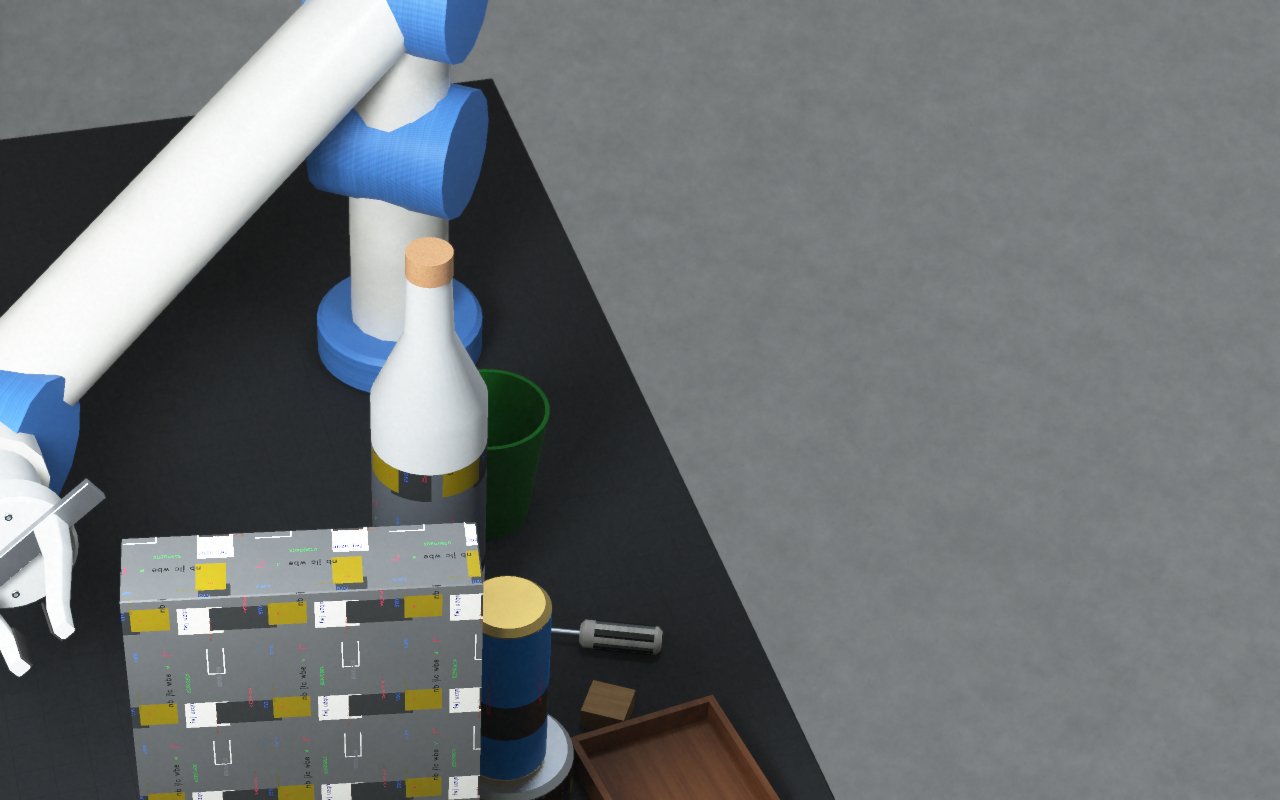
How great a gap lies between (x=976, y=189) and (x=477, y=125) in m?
1.803

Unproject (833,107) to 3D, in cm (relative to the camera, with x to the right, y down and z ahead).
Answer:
(27.6, -41.7, 374.5)

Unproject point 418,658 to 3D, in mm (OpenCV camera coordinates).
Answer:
(-123, 143, 1454)

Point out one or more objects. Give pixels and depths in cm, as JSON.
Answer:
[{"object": "screwdriver", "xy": [617, 636], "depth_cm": 177.2}, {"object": "block", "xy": [606, 705], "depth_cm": 172.6}]

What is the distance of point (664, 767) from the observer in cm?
170.4

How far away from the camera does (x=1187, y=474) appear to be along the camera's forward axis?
3171mm

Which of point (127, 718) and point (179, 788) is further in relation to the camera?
point (127, 718)

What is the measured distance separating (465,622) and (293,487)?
1.589 ft

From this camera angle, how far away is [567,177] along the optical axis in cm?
357.9

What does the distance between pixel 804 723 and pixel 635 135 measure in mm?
1120

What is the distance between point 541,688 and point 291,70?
1.496ft

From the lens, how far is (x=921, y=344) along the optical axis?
333.8 centimetres

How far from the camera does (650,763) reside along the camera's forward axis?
170.6cm

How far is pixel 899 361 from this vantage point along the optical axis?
3309 millimetres

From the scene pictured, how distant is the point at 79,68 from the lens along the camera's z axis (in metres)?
3.722

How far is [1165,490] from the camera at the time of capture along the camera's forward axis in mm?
3146

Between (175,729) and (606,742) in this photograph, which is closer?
(175,729)

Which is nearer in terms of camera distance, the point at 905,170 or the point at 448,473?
the point at 448,473
